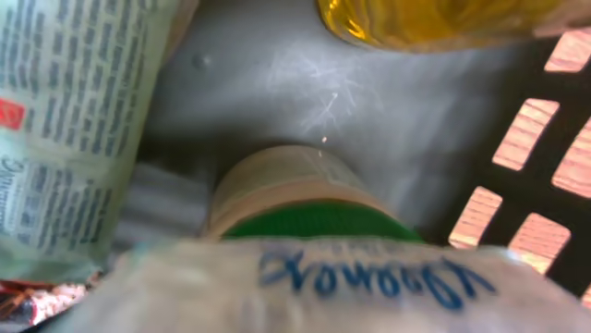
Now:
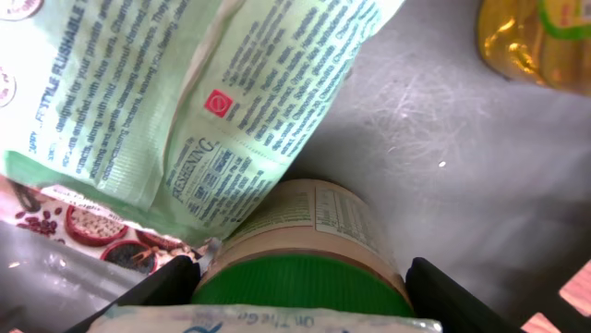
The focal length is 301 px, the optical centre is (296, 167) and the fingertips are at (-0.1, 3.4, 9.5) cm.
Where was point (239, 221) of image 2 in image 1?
[94, 241]
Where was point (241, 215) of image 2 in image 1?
[92, 233]
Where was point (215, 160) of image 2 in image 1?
[31, 180]
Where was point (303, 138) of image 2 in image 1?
[127, 134]
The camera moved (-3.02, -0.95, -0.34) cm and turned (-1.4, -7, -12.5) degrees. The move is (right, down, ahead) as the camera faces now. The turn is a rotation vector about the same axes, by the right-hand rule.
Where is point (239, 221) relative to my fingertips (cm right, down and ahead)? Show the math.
In image 1: (94, 241)
Lens distortion: small
With the camera's turn undone = (94, 241) rotated by (1.4, 7, 12.5) degrees = (135, 190)
Shift in x = 135 - 239 = -104 px
Pixels from centre = 135 - 296 = -161 px
Depth = (focal length * move right - pixels from centre * move ahead) / shift = (301 * (-3.02) - (-161) * (-0.34)) / (-104) = (-909.02 - 54.74) / (-104) = -963.76 / (-104) = 9.3 cm
Right of the camera = (x - centre x) * depth / focal length = (239 - 296) * 9.3 / 301 = -1.8 cm
Down from the camera = (y - centre y) * depth / focal length = (221 - 167) * 9.3 / 301 = 1.7 cm
Offset = (right, down, depth) - fingertips = (-1.8, 1.7, 9.3) - (-0.1, 3.4, 9.5) = (-1.7, -1.7, -0.2) cm
If I closed now, would that point be between the fingertips? maybe
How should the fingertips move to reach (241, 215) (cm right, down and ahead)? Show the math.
In image 1: (92, 233)
Lens distortion: small
With the camera's turn undone = (92, 233) rotated by (1.4, 7, 12.5) degrees = (134, 183)
Shift in x = 134 - 241 = -107 px
Pixels from centre = 134 - 296 = -162 px
Depth = (focal length * move right - pixels from centre * move ahead) / shift = (301 * (-3.02) - (-162) * (-0.34)) / (-107) = (-909.02 - 55.08) / (-107) = -964.1 / (-107) = 9.0 cm
Right of the camera = (x - centre x) * depth / focal length = (241 - 296) * 9.0 / 301 = -1.6 cm
Down from the camera = (y - centre y) * depth / focal length = (215 - 167) * 9.0 / 301 = 1.4 cm
Offset = (right, down, depth) - fingertips = (-1.6, 1.4, 9.0) - (-0.1, 3.4, 9.5) = (-1.5, -2.0, -0.5) cm
If I closed now, would that point be between the fingertips? no
